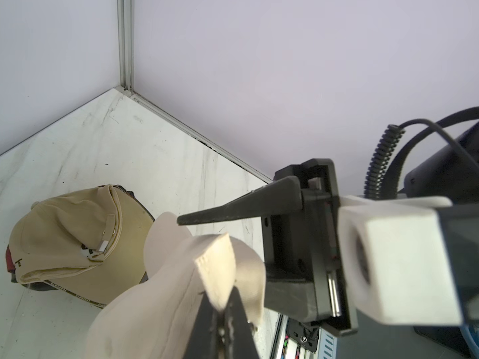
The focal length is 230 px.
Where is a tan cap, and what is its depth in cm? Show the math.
Position in the image: (75, 245)
Endpoints: (67, 291), (97, 187)
Size in the image = √((97 - 67)² + (291 - 187)²) = 108 px
Actual size ≈ 18.4 cm
Distance = focal length × actual size / size in the image = 230 × 18.4 / 108 = 39.2 cm
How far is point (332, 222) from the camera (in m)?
0.144
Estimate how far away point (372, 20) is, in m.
0.438
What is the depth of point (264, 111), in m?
0.653
